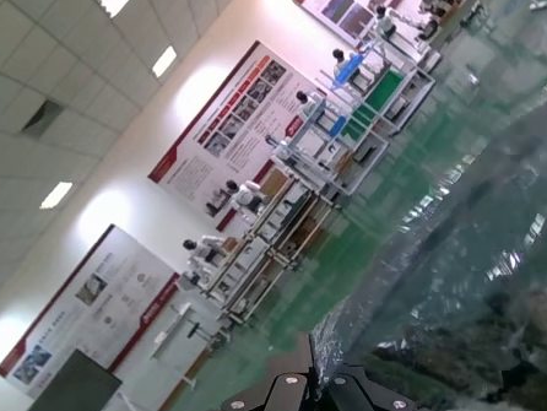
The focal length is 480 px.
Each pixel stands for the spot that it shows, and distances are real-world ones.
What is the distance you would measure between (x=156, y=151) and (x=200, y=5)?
2439 mm

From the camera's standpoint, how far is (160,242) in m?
7.945

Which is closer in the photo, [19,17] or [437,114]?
[19,17]

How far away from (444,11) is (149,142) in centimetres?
508.3

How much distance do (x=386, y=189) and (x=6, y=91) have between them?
13.820ft

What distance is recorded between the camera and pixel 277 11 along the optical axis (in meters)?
7.813

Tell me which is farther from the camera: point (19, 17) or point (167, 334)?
point (167, 334)

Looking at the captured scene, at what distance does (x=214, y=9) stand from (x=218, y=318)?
5067 millimetres

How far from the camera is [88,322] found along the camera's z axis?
786.5 cm

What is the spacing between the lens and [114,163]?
314.15 inches

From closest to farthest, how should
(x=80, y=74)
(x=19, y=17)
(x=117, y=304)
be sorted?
(x=19, y=17) → (x=80, y=74) → (x=117, y=304)

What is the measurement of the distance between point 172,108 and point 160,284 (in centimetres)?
286.8

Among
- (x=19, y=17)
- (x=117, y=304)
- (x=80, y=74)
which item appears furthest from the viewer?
(x=117, y=304)

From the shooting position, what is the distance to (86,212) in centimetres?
796.6

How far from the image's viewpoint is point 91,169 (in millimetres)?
8131

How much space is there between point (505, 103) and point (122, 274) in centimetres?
621.7

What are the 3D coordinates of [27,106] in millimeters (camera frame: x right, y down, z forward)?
(-2686, -1088, 5262)

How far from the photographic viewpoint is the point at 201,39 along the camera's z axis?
7.937 m

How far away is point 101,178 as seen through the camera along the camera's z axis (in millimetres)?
7977

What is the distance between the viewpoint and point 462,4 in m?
4.574

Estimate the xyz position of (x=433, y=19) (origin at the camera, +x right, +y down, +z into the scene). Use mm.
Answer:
(1666, -1939, 4818)

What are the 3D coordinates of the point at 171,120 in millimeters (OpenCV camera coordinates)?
(-1690, -1405, 7952)
